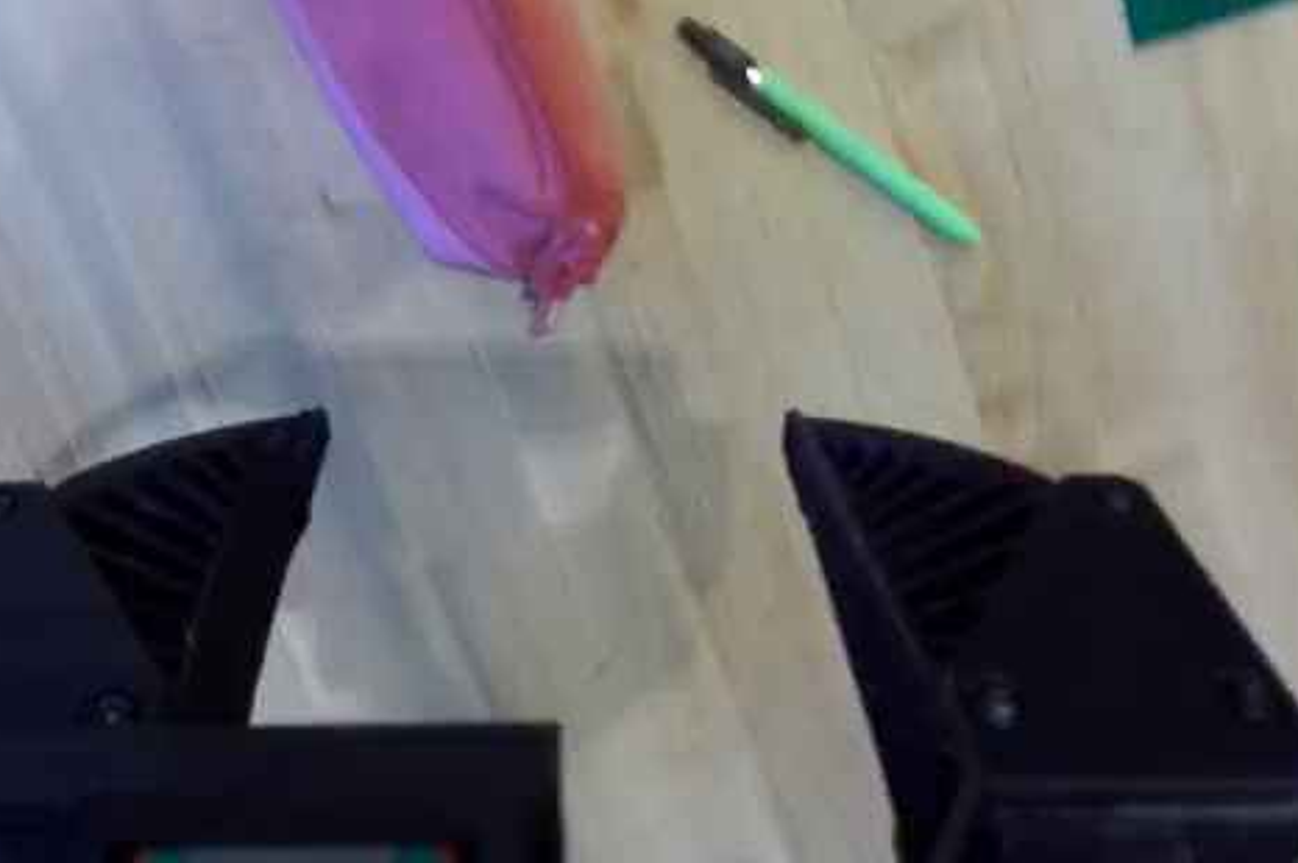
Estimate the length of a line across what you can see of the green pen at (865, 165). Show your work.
Actual size ~ 14.4 cm
Edge pixels: (679, 29), (974, 245)
Size in pixels = sqrt((974 - 679)**2 + (245 - 29)**2) = 366 px
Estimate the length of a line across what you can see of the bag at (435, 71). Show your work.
Actual size ~ 8.2 cm
Edge pixels: (341, 114), (572, 9)
Size in pixels = sqrt((572 - 341)**2 + (114 - 9)**2) = 254 px
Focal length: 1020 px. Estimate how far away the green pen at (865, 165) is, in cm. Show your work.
Depth = focal length * actual size / size in pixels = 1020 * 14.4 / 366 = 40.1 cm
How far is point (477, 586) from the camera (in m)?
0.381
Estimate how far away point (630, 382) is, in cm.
38.5
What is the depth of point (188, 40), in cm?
34.6
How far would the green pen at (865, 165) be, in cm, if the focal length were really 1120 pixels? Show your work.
Depth = focal length * actual size / size in pixels = 1120 * 14.4 / 366 = 44.1 cm
